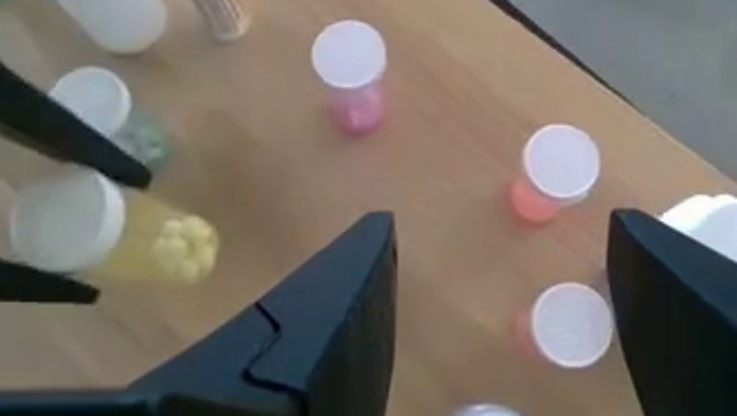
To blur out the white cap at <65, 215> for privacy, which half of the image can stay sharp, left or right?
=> Right
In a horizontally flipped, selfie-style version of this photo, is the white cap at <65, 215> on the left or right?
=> Right
